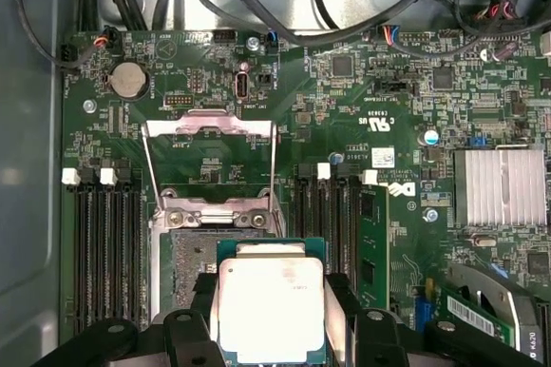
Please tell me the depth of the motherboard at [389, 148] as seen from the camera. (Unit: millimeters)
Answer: 215
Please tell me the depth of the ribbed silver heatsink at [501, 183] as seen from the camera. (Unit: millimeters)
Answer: 203
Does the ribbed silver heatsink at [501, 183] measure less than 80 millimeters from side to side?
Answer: yes
